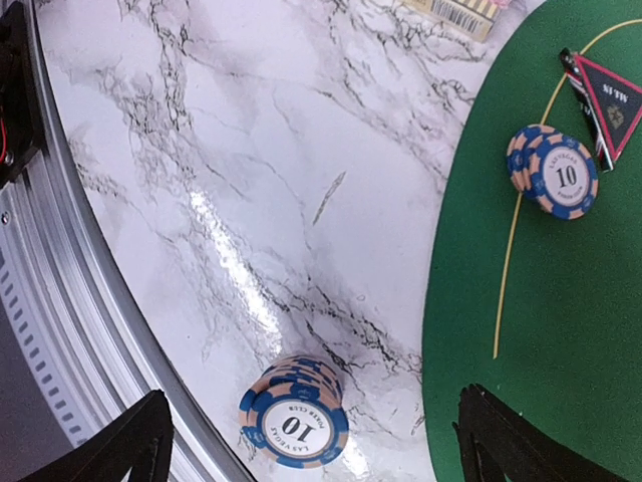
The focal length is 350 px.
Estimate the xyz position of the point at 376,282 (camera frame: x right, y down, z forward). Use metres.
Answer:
(0.030, 0.020, 0.158)

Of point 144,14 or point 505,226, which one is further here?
point 144,14

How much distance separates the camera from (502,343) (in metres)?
0.147

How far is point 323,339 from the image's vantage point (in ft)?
0.530

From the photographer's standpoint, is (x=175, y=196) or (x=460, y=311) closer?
(x=460, y=311)

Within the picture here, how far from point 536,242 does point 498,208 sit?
2.7 cm

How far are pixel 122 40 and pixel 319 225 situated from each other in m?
0.180

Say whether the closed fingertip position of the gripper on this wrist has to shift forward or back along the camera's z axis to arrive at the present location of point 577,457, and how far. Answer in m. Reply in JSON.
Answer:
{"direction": "back", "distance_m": 0.045}

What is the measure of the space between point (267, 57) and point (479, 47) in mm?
113

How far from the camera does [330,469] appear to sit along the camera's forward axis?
6.34 inches

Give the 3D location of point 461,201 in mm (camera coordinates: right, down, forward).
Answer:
(69, -17, 150)

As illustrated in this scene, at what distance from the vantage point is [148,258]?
0.574 ft

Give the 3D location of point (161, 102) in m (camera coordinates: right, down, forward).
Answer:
(-0.087, -0.077, 0.174)

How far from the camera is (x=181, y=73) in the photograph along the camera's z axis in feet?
0.566

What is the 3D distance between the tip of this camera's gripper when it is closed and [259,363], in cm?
7.9

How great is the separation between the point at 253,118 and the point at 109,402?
0.198m

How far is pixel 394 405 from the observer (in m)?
0.157

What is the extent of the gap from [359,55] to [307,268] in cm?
11.0

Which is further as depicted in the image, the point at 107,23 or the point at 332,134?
the point at 107,23

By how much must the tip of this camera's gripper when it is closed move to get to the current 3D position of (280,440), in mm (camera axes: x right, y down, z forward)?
(-14, 27, 26)

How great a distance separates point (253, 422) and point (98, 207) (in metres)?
0.151

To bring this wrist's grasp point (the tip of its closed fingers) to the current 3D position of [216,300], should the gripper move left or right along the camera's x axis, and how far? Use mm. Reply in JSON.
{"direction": "left", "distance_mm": 50}

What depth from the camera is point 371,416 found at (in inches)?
6.22

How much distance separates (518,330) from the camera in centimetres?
14.6

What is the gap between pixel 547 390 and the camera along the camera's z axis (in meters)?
0.142
